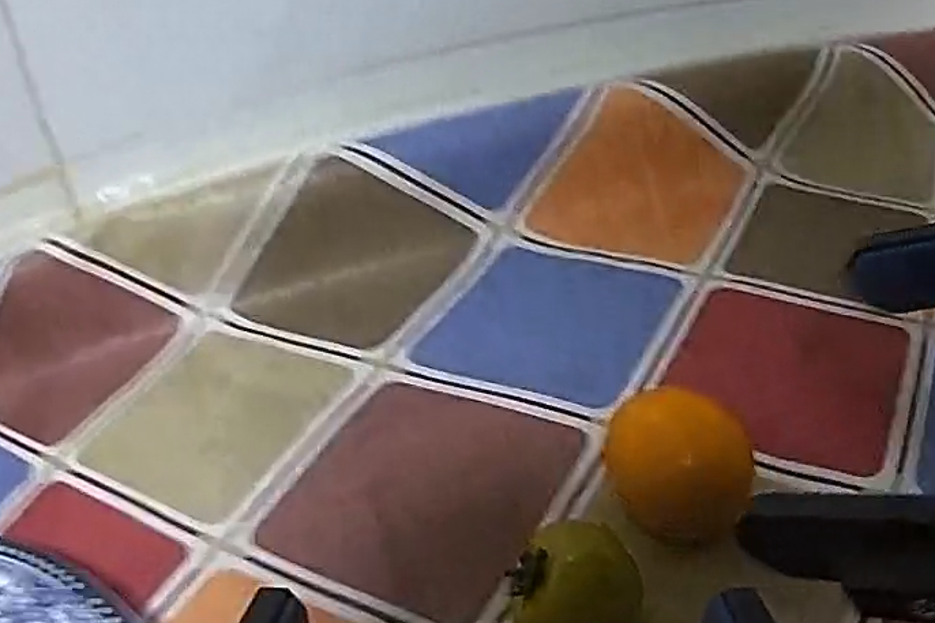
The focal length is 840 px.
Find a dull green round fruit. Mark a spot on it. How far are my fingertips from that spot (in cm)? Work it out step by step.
Where the fingertips would meet: at (503, 609), depth ≈ 13.1 cm
Dull green round fruit: at (578, 586), depth ≈ 16.2 cm
Forward = object depth − fingertip depth = 16.2 − 13.1 = 3.1 cm
Right of the fingertips ≈ 1.5 cm
Down from the fingertips ≈ 0.4 cm
Straight-line distance = √(forward² + right² + down²) = √(3.1² + 1.5² + 0.4²) = 3.5 cm
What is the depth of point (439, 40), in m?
0.291
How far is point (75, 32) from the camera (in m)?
0.238
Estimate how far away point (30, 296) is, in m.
0.256
